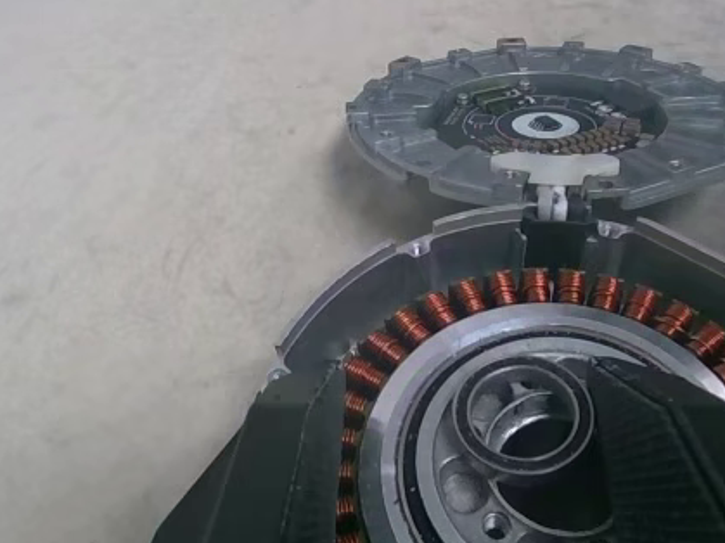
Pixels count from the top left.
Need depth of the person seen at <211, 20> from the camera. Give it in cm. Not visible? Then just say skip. skip
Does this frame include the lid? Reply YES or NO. YES
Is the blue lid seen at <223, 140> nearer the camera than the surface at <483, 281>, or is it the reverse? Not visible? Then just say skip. skip
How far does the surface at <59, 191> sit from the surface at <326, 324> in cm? 9.6 cm
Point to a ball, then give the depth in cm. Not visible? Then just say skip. skip
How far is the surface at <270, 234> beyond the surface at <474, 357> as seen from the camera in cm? 5.0 cm
